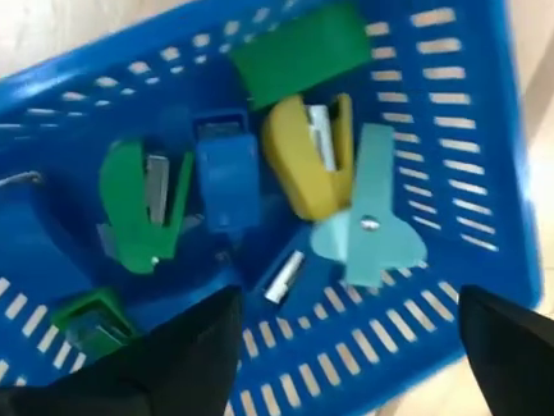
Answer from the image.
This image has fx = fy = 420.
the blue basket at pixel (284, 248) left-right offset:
2.1 cm to the left
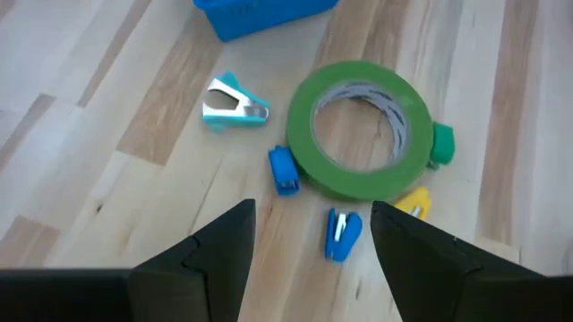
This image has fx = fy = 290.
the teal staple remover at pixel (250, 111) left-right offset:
4.3 cm to the left
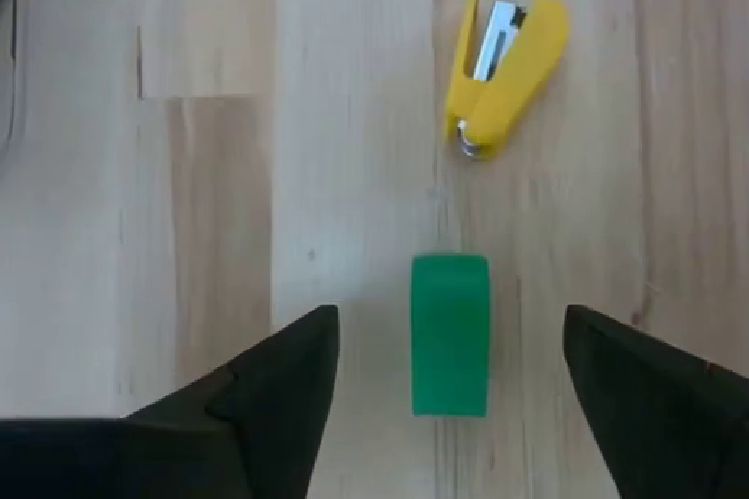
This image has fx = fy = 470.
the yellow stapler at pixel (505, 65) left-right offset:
1.1 cm to the right
